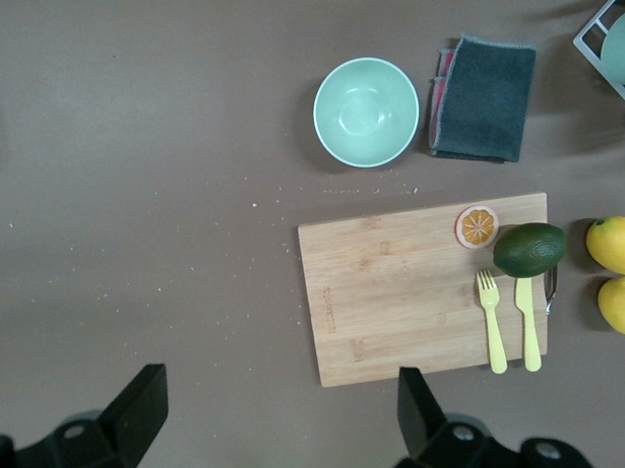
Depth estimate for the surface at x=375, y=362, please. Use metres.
0.552 m.
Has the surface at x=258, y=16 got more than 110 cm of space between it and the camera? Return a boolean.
False
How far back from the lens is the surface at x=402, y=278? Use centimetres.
52.6 cm.
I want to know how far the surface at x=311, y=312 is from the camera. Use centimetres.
53.5 cm.
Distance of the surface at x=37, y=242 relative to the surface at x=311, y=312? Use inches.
14.8 in.
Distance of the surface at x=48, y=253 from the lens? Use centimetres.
52.0 cm.
